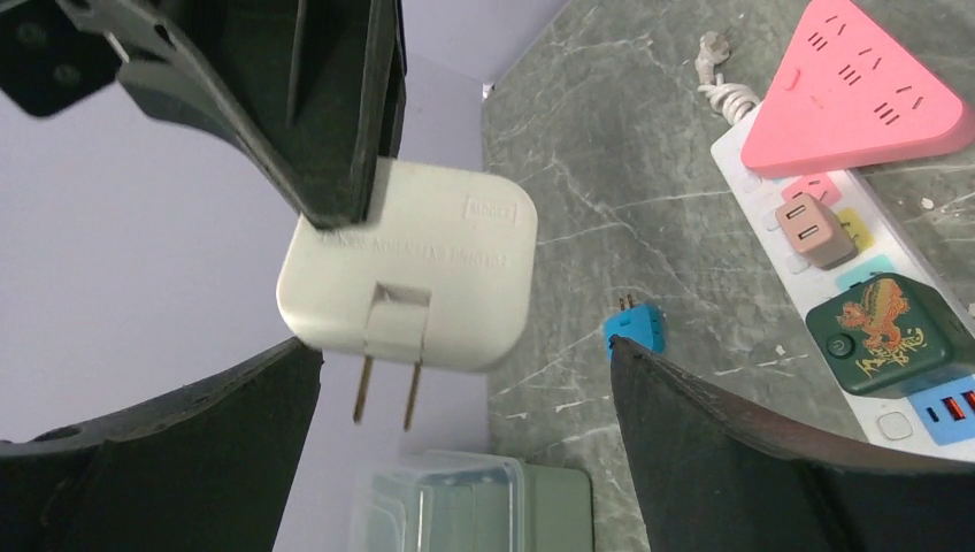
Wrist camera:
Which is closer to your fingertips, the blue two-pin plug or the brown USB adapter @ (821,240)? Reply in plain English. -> Of the blue two-pin plug and the brown USB adapter @ (821,240), the one with less distance to the fingertips is the brown USB adapter.
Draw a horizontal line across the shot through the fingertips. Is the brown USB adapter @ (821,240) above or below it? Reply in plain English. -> In the shot, the brown USB adapter @ (821,240) is above the fingertips.
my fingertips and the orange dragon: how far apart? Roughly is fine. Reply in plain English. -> The Euclidean distance from the gripper fingertips to the orange dragon is 0.26 m.
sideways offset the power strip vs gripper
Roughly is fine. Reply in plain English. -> The TCP must translate sideways to align with the power strip, by 0.26 m to the right.
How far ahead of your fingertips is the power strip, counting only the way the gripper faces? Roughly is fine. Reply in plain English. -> Measured along the approach axis, the fingertips are short of the power strip by 0.05 m.
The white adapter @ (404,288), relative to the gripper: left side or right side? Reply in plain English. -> To bring the tool in line with the white adapter @ (404,288), nudge it left.
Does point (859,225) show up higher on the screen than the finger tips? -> Yes.
